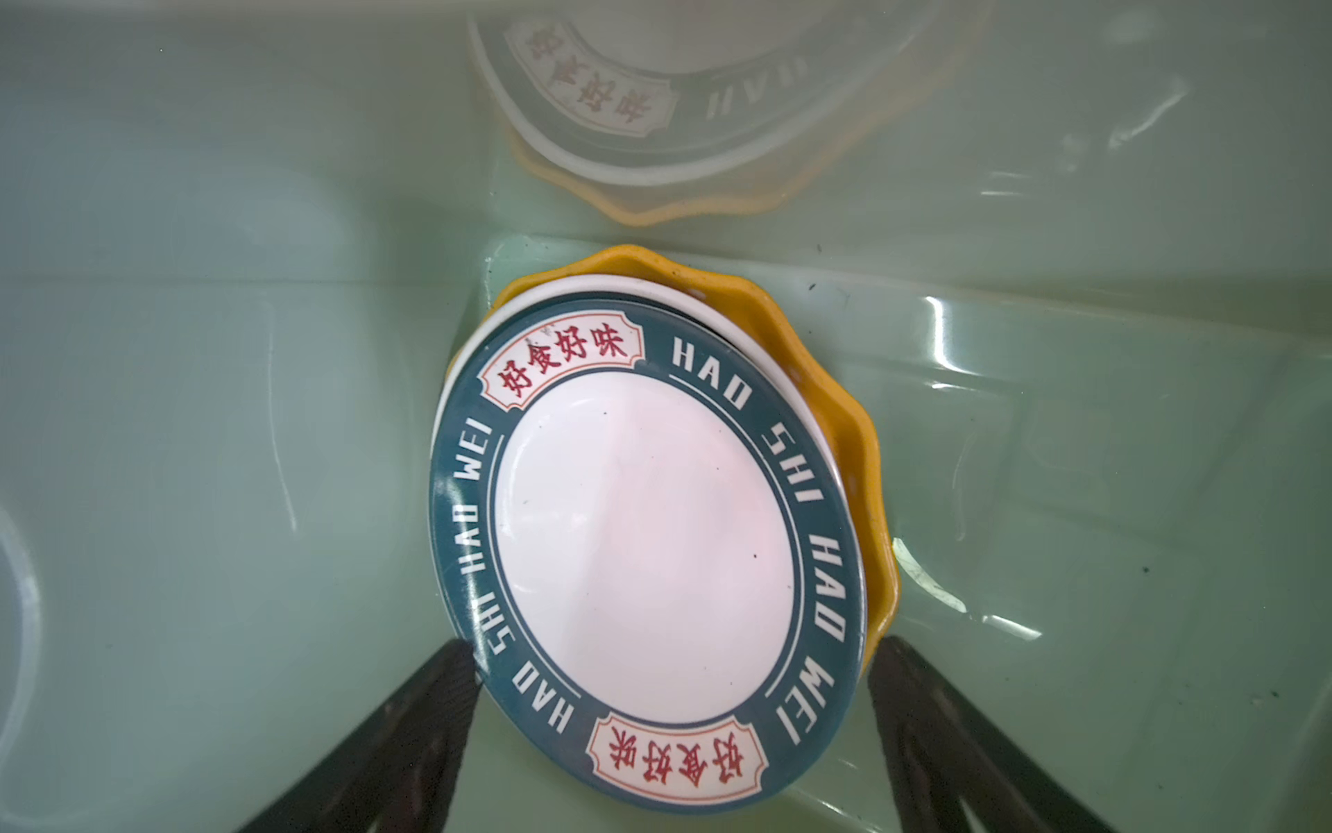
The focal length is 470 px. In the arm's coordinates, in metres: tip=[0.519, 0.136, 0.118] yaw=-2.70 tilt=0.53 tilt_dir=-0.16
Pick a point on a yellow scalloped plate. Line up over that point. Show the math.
Yellow scalloped plate: at (728, 293)
Going straight down, the gripper lands at: (760, 519)
Error right in the picture ≈ -0.012 m
Error up in the picture ≈ 0.071 m
Picture right, in the arm's axes = (cos(yaw), sin(yaw)) = (cos(-2.70), sin(-2.70)) = (-0.904, -0.427)
Picture up, in the arm's axes = (-sin(yaw), cos(yaw)) = (0.427, -0.904)
Move = error right × picture right + error up × picture up = -0.012 × (-0.904, -0.427) + 0.071 × (0.427, -0.904) = (0.041, -0.059) m
Target = tip + move = (0.519, 0.136) + (0.041, -0.059) = (0.560, 0.077) m
Length of the move = √(0.041² + (-0.059)²) = 0.072 m
Already lined up (within 0.02 m)? 0.072 ≥ 0.02, so no
